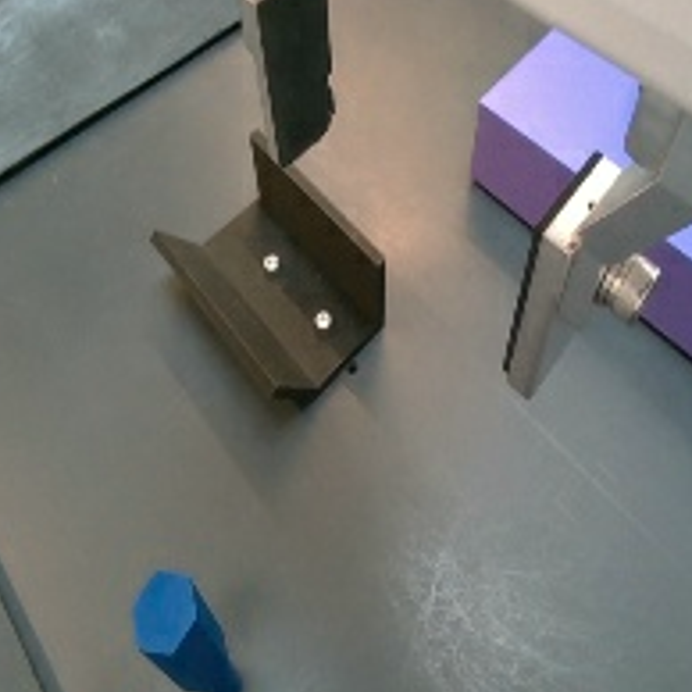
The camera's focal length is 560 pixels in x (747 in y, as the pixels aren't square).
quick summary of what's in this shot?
Two gripper fingers reach over a grey surface holding a dark angled bracket-like part, a blue hexagonal piece and a purple block-like object.
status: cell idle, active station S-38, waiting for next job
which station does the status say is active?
S-38
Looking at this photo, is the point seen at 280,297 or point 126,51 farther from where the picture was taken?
point 126,51
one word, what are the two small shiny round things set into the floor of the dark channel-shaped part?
Screws
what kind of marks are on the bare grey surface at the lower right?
pale, fine scratches
